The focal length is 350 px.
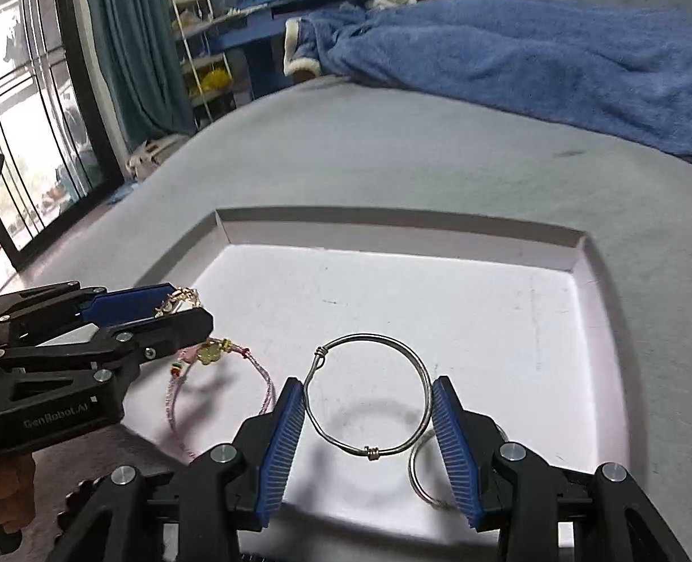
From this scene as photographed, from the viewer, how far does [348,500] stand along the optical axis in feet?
0.42

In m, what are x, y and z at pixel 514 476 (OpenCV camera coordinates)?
(0.038, 0.045, 0.064)

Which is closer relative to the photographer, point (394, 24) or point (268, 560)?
point (268, 560)

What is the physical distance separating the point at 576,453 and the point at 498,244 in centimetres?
14.4

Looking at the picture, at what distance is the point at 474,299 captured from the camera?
207 mm

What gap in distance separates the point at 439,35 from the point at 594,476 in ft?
3.10

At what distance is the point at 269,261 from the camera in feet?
0.89

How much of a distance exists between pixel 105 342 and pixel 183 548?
9.8 cm

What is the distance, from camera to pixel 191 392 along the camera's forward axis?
18.4 cm

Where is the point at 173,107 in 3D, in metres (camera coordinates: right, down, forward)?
(-1.016, -1.027, 1.681)

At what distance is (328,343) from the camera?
20.0 cm

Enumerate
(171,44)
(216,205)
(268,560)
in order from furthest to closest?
(171,44) > (216,205) > (268,560)

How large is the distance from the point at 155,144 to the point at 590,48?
1881 millimetres

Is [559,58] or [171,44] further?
[171,44]

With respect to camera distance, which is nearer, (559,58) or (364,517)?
(364,517)

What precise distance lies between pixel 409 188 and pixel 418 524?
301mm

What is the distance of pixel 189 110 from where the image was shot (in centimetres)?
175.4

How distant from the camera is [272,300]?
0.24 m

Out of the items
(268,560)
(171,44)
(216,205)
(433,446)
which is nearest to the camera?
(268,560)

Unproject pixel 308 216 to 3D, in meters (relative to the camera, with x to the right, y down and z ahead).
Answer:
(-0.028, -0.049, 0.259)

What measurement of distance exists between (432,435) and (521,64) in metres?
0.80

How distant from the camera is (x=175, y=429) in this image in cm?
16.5

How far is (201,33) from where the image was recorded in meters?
1.26
